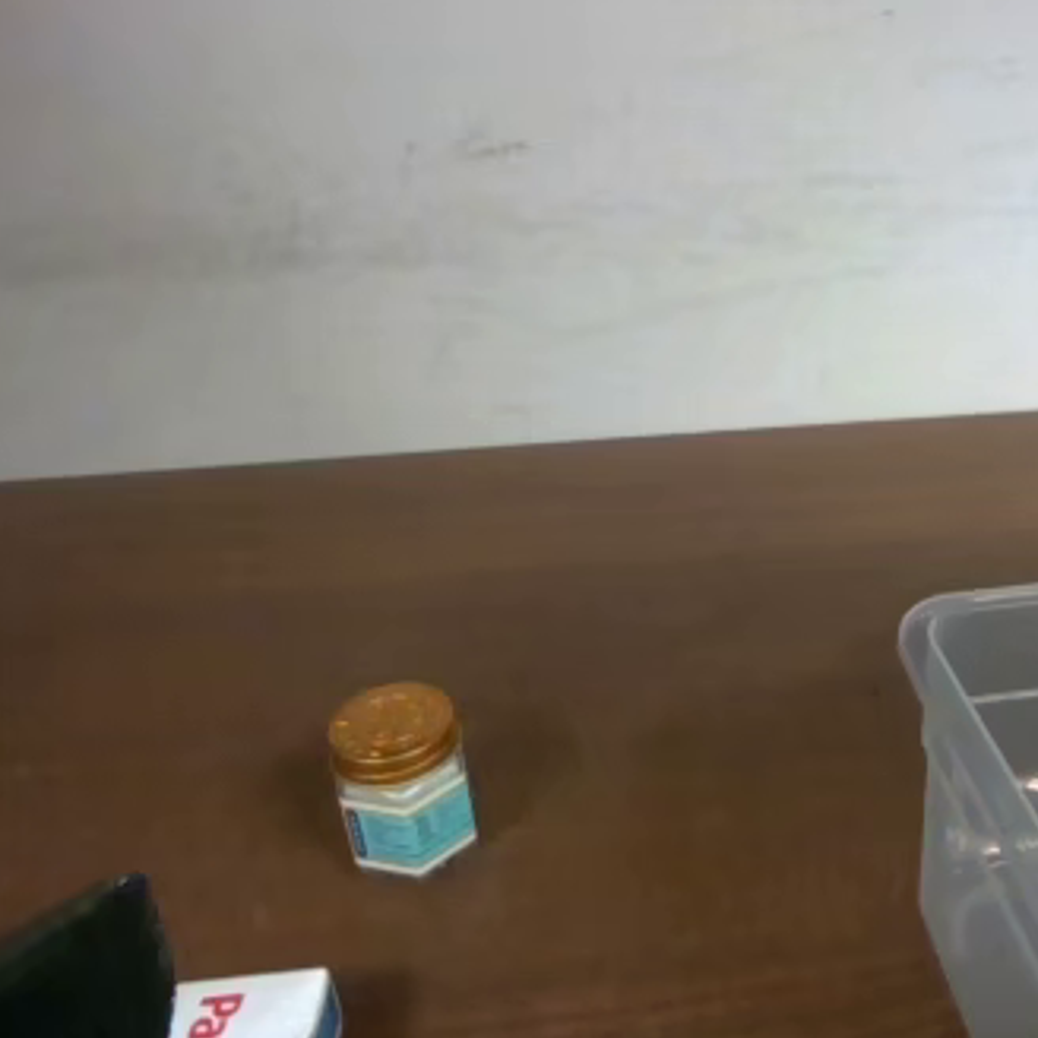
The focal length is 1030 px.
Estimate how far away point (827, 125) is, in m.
0.55
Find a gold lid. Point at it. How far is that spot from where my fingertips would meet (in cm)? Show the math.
Where the fingertips would meet: pixel (663, 922), depth ~ 9.5 cm
Gold lid: pixel (393, 732), depth ~ 30.8 cm
Ahead = object depth - fingertip depth = 30.8 - 9.5 = 21.3 cm
Right of the fingertips ~ -8.3 cm
Down from the fingertips ~ 1.8 cm
Total distance = sqrt(ahead**2 + right**2 + down**2) = sqrt(21.3**2 + (-8.3)**2 + 1.8**2) = 22.9 cm
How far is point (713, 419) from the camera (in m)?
0.63
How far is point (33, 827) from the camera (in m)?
0.35
